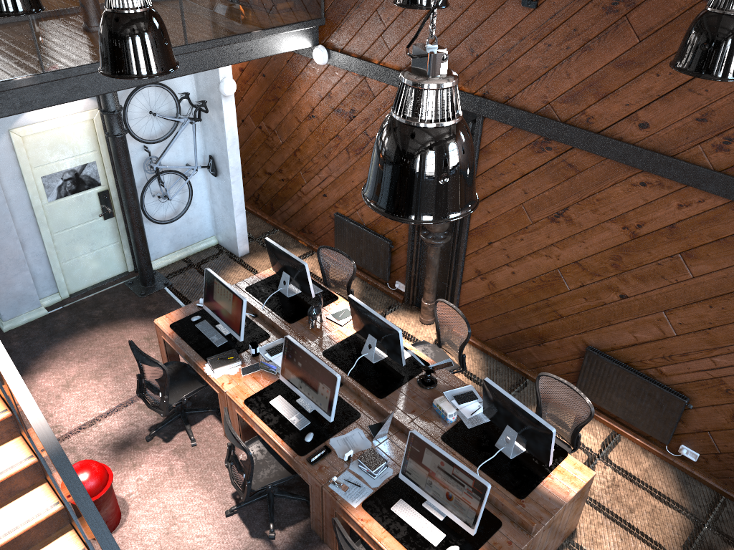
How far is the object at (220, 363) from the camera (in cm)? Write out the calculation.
Edges: (204, 371), (240, 359)
True size ≈ 36.0 cm
Size in pixels = √((240 − 204)² + (371 − 359)²) = 38 px
Focal length ≈ 640 px
Distance from the camera = focal length × true size / size in pixels = 640 × 36.0 / 38 = 606.3 cm
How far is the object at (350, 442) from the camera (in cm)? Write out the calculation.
Edges: (335, 451), (365, 434)
True size ≈ 28.6 cm
Size in pixels = √((365 − 335)² + (451 − 434)²) = 34 px
Distance from the camera = focal length × true size / size in pixels = 640 × 28.6 / 34 = 538.4 cm
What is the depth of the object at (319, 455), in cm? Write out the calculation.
Edges: (308, 462), (329, 447)
True size ≈ 21.6 cm
Size in pixels = √((329 − 308)² + (462 − 447)²) = 26 px
Distance from the camera = focal length × true size / size in pixels = 640 × 21.6 / 26 = 531.7 cm
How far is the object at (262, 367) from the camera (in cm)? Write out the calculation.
Edges: (241, 368), (278, 368)
True size ≈ 35.1 cm
Size in pixels = 278 − 241 = 37 px
Distance from the camera = focal length × true size / size in pixels = 640 × 35.1 / 37 = 607.1 cm
